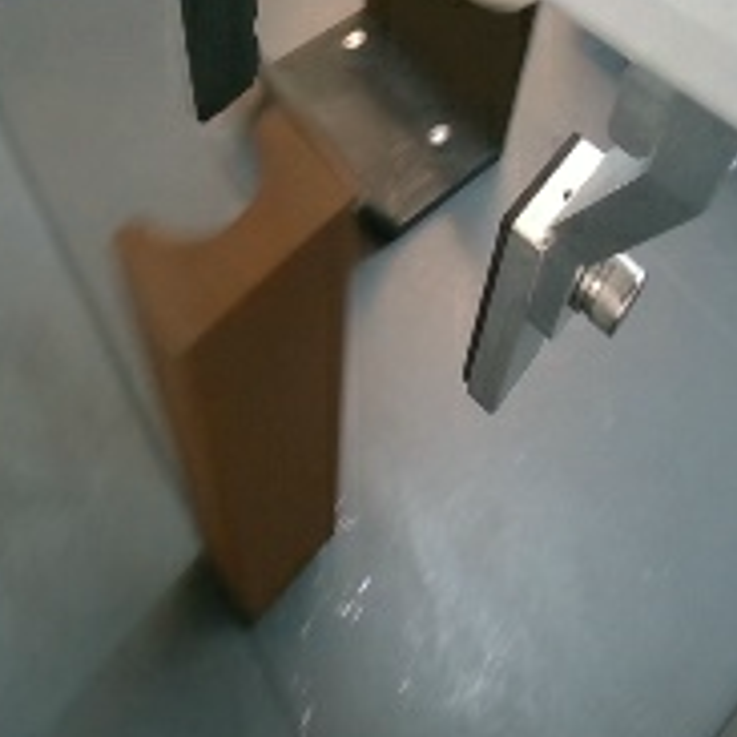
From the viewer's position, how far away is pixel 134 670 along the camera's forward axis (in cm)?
19.3

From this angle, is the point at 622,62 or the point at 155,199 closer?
the point at 155,199

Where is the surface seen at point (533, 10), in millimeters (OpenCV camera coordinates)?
(77, -126, 295)

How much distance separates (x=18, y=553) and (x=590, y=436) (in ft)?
0.756

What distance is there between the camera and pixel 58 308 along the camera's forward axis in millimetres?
269

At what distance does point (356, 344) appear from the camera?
299 millimetres

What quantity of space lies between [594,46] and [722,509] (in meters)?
0.230

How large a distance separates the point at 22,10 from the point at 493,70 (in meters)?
0.302

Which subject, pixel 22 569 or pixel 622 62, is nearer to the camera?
pixel 22 569

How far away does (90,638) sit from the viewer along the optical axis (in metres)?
0.189

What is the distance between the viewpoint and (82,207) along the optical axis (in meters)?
0.321

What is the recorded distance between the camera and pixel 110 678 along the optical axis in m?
0.186

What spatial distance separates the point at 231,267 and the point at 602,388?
0.221 metres

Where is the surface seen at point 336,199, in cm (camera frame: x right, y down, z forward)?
(-0.7, -2.7, 13.4)

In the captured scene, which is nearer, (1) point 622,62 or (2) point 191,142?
(2) point 191,142

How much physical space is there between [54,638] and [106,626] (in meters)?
0.018

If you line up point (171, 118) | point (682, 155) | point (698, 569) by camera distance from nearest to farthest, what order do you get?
point (682, 155) < point (698, 569) < point (171, 118)

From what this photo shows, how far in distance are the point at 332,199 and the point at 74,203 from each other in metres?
0.243

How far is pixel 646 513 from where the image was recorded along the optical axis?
0.275 m

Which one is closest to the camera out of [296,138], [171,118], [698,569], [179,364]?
[179,364]

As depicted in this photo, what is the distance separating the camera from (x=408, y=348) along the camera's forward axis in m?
0.300

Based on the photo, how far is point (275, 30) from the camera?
1.274 feet

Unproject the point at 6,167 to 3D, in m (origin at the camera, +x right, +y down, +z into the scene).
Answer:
(-0.189, -0.079, 0.308)
